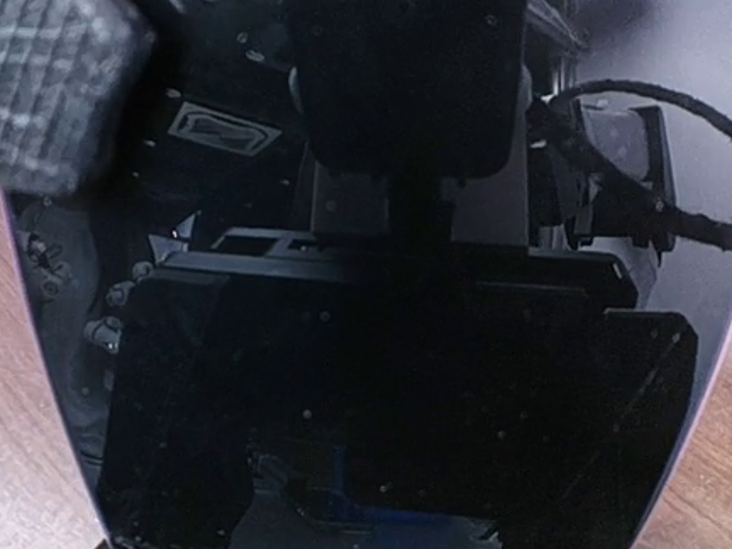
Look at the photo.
From the lens, point (429,390) is about 63 millimeters away.
The camera is separated from the purple-edged phone seen at (388,282) by 59 millimeters.
Seen from the camera, point (275,429) lies at a depth of 66 millimeters.
The camera is separated from point (158,483) by 68 millimeters.
Point (693,371) appears at a camera distance of 59 millimeters.
The straight-line distance between point (429,390) and the purple-edged phone seen at (388,282) is 14 millimeters.
Point (212,393) sits 63 millimeters from the camera.
